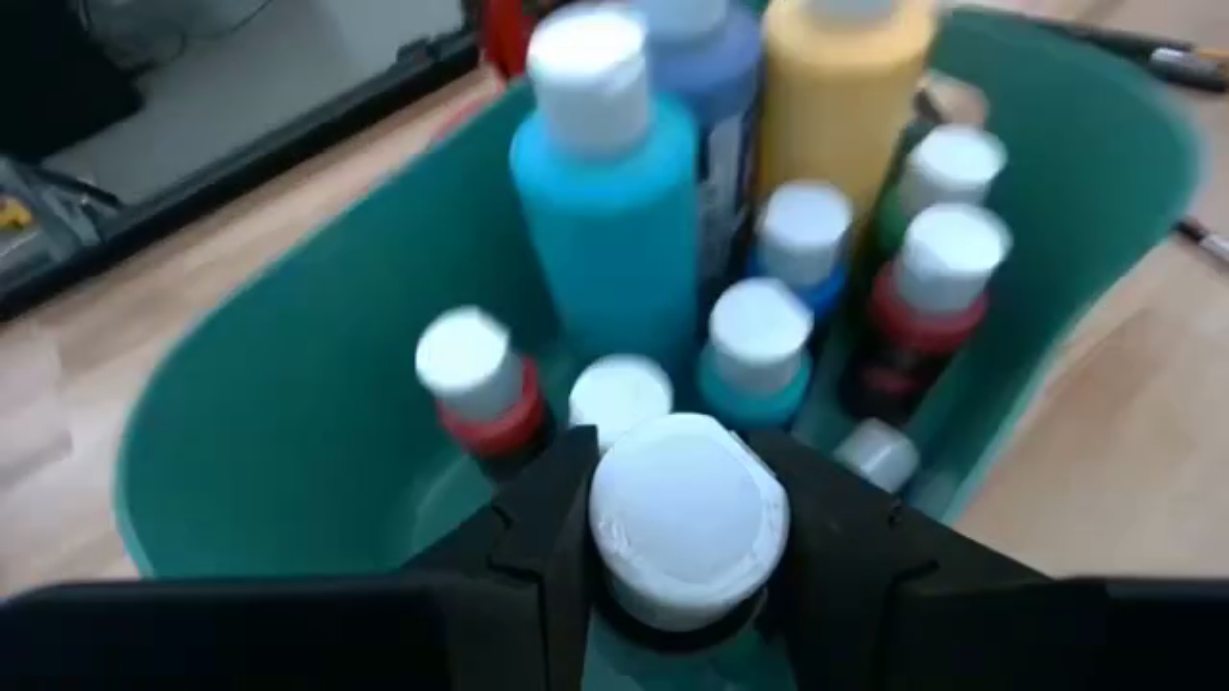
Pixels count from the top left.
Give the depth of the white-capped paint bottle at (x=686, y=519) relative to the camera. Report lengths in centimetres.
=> 8.2
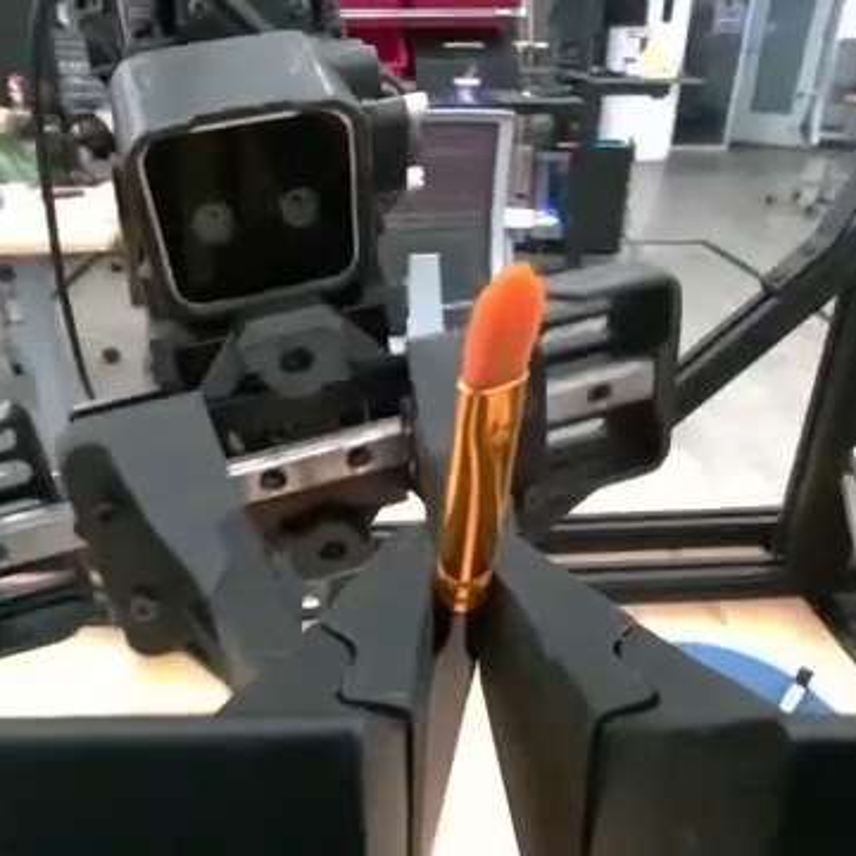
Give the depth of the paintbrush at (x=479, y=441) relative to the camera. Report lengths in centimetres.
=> 8.3
